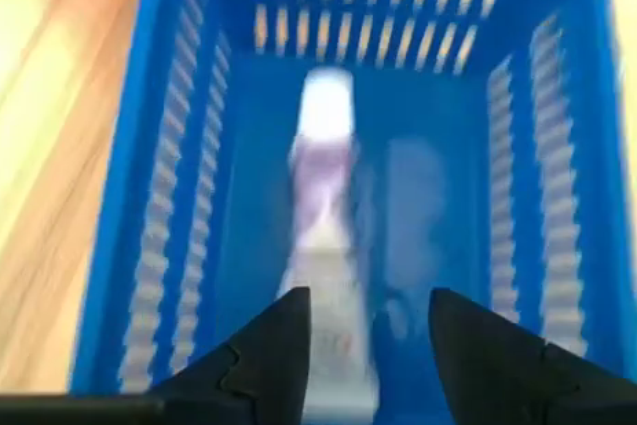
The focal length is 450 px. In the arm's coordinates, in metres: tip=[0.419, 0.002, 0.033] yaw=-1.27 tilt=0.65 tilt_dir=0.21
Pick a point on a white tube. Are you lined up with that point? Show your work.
White tube: pixel (328, 257)
Where the gripper would land, going straight down: (365, 317)
Error right in the image ≈ -0.010 m
Error up in the image ≈ 0.015 m
Image right, in the arm's axes = (cos(yaw), sin(yaw)) = (cos(-1.27), sin(-1.27)) = (0.296, -0.955)
Image up, in the arm's axes = (-sin(yaw), cos(yaw)) = (0.955, 0.296)
Move = error right * image right + error up * image up = -0.010 * (0.296, -0.955) + 0.015 * (0.955, 0.296) = (0.011, 0.014) m
Goal = tip + move = (0.419, 0.002) + (0.011, 0.014) = (0.430, 0.016) m
Length of the move = sqrt(0.011^2 + 0.014^2) = 0.018 m
Lined up (within 0.02 m)? 0.018 < 0.02, so yes
